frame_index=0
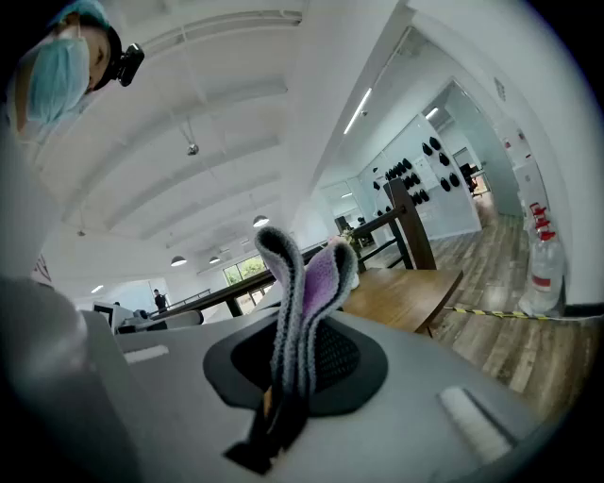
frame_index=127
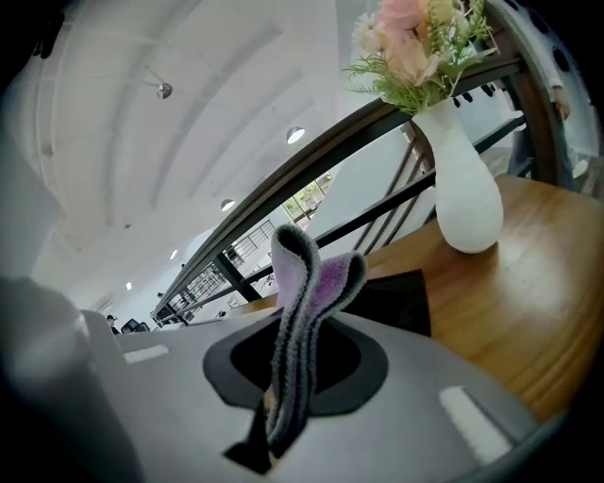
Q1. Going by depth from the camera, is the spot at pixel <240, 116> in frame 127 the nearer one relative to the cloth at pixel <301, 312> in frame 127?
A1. no

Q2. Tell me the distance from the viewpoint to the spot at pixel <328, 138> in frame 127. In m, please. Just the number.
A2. 0.31

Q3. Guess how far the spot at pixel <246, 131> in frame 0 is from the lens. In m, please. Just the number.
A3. 2.82

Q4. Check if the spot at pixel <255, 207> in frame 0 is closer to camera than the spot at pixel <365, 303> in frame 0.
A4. no

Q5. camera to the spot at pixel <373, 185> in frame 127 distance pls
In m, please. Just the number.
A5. 1.69

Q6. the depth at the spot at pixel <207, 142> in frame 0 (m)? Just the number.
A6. 2.56

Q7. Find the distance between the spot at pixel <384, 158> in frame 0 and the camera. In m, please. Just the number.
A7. 3.09

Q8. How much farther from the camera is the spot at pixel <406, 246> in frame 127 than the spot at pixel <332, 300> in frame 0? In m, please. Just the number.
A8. 0.18

